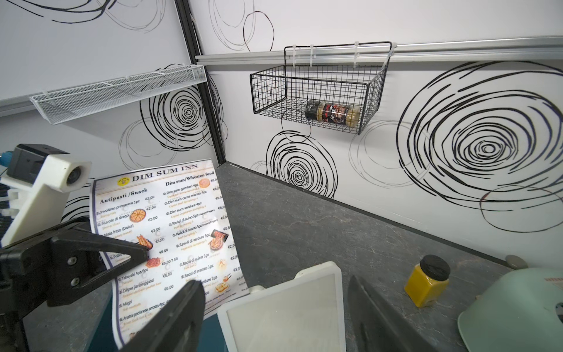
1. Could you tell me how far to the left or right the menu @ x=159, y=208 is from the fingers (centimeters)? Round it.
left 14 cm
2. how much further forward from the gripper tips to the menu @ x=159, y=208
[centimeters] Round it.
around 13 cm
